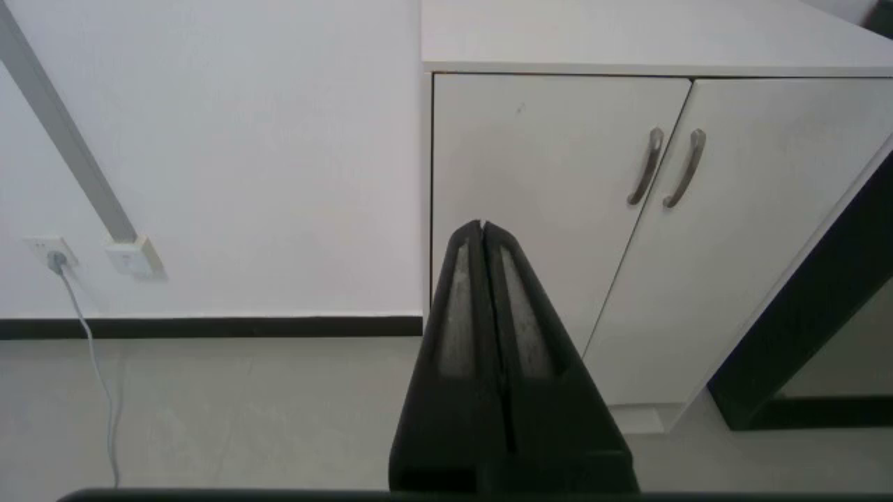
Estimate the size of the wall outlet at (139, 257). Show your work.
Physical span ≈ 7.8 cm
Endpoints: (113, 264), (155, 253)
Span in pixels = sqrt((155 - 113)^2 + (264 - 253)^2) = 43 px
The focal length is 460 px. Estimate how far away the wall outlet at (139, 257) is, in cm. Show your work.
Depth = focal length * physical span / span in pixels = 460 * 7.8 / 43 = 83.4 cm
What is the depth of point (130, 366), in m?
0.96
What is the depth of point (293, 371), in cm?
96.1
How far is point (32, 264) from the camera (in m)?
0.86
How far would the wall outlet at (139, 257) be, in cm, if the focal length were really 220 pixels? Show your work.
Depth = focal length * physical span / span in pixels = 220 * 7.8 / 43 = 39.9 cm
